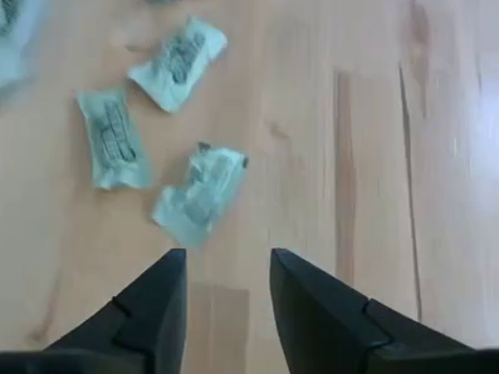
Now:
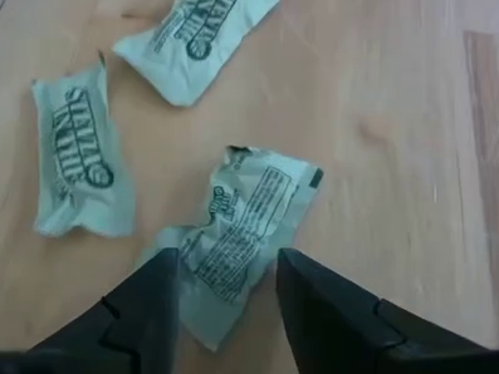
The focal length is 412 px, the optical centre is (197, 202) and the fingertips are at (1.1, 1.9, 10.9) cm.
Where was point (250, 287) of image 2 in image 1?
[211, 219]
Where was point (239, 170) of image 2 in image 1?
[204, 156]
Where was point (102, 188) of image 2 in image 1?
[131, 163]
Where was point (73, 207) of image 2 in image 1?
[115, 174]
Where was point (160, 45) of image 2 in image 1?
[156, 74]
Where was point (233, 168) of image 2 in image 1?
[201, 156]
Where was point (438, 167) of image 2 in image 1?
[313, 154]
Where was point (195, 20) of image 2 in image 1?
[178, 59]
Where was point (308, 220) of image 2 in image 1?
[242, 185]
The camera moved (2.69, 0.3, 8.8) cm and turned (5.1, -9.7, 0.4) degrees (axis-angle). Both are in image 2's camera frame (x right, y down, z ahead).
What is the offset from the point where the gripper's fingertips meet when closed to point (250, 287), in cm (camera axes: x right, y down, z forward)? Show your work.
Match in image 1: (211, 219)
Lens distortion: small
Without the rotation = (211, 219) rotated by (-5.1, 9.7, -0.4) degrees = (283, 256)
Disparity in x = 283 − 250 = 33 px
Pixels from centre = 283 − 197 = 86 px
Depth = (focal length × move right − pixels from centre × move ahead) ÷ disparity = (412 × 2.69 − 86 × 8.8) ÷ 33 = (1108.28 − 756.8) ÷ 33 = 351.48 ÷ 33 = 10.7 cm
Right of the camera = (x − centre x) × depth ÷ focal length = (250 − 197) × 10.7 ÷ 412 = 1.4 cm
Down from the camera = (y − centre y) × depth ÷ focal length = (287 − 202) × 10.7 ÷ 412 = 2.2 cm
From the fingertips = (right, down, depth) − fingertips = (1.4, 2.2, 10.7) − (1.1, 1.9, 10.9) = (0.3, 0.3, -0.2) cm
Would closing now pinch that exact spot? yes
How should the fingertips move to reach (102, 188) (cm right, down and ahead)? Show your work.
Match in image 1: (131, 163)
Lens distortion: small
Without the rotation = (131, 163) rotated by (-5.1, 9.7, -0.4) degrees = (201, 200)
Disparity in x = 201 − 102 = 99 px
Pixels from centre = 201 − 197 = 4 px
Depth = (focal length × move right − pixels from centre × move ahead) ÷ disparity = (412 × 2.69 − 4 × 8.8) ÷ 99 = (1108.28 − 35.2) ÷ 99 = 1073.08 ÷ 99 = 10.8 cm
Right of the camera = (x − centre x) × depth ÷ focal length = (102 − 197) × 10.8 ÷ 412 = -2.5 cm
Down from the camera = (y − centre y) × depth ÷ focal length = (188 − 202) × 10.8 ÷ 412 = -0.4 cm
From the fingertips = (right, down, depth) − fingertips = (-2.5, -0.4, 10.8) − (1.1, 1.9, 10.9) = (-3.6, -2.3, -0.1) cm
Would closing now pinch that exact spot? no
